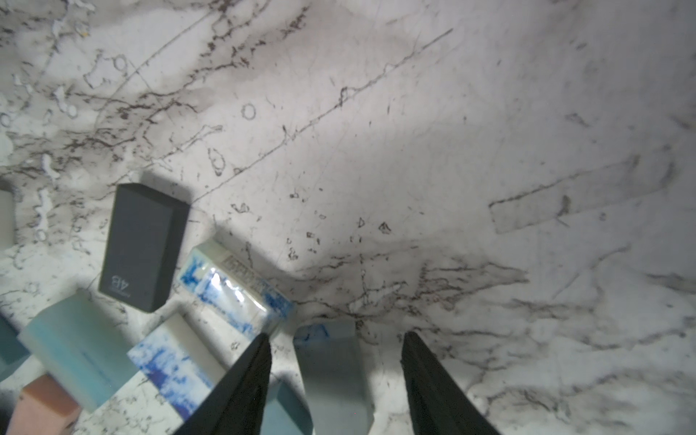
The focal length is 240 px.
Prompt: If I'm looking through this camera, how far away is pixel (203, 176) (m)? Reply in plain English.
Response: That's 0.10 meters.

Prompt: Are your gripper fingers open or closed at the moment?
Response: They are open, with a gap between them.

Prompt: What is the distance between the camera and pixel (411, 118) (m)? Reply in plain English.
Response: 0.09 meters or so.

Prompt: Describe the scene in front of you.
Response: Several small block-shaped items, some of which look like erasers, are clustered at the lower left of a pale, marble-patterned surface with dark veins. They include a black block, blue-and-white blocks, a pale blue-green one, a pinkish one and a grey one near my two dark gripper fingers. The right side of the surface has no loose objects on it.

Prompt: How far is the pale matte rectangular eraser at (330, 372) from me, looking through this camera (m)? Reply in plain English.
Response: About 0.10 meters.

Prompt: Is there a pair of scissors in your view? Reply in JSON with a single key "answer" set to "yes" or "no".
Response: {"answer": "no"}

